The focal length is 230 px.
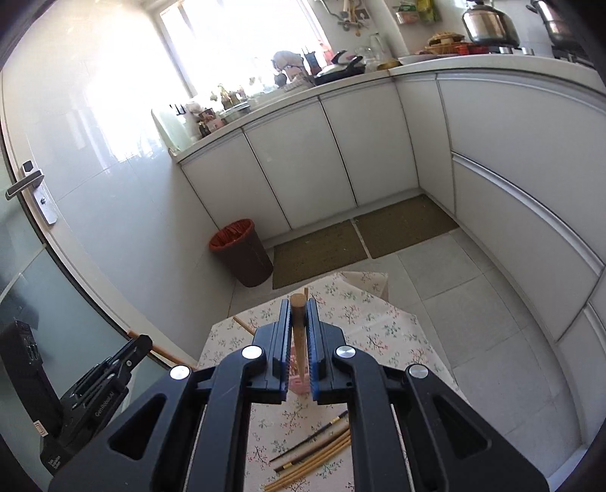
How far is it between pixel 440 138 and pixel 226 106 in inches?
54.19

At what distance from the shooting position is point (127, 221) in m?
0.670

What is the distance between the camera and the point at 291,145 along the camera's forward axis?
1.065m

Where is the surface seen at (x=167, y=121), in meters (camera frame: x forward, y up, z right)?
(1.008, 0.719, -0.734)

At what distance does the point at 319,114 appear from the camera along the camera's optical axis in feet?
3.194

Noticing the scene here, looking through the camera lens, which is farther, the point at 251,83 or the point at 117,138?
the point at 251,83

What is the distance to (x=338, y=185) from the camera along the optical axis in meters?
1.206

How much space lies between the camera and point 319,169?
1.145 m

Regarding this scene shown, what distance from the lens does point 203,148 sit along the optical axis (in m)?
1.039

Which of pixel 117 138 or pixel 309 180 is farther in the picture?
pixel 309 180

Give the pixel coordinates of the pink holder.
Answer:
(297, 388)

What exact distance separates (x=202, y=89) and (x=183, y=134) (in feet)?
1.806

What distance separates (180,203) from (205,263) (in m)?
0.330

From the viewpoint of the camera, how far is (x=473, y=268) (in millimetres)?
754

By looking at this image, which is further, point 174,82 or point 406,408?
point 174,82

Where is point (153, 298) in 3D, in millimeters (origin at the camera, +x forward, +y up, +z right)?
(702, -172, -518)

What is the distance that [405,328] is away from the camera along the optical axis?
0.468 m

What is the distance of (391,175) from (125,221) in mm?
1276
